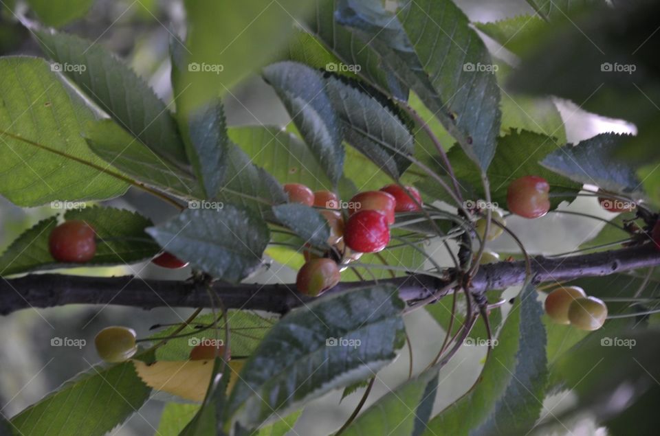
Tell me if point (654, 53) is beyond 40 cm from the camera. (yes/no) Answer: No
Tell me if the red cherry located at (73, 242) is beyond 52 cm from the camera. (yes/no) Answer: No
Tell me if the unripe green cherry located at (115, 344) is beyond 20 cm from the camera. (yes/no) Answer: Yes
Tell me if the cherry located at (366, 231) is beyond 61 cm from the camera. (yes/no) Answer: No
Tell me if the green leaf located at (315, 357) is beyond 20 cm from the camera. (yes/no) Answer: Yes
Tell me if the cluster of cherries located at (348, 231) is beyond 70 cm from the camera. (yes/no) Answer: No
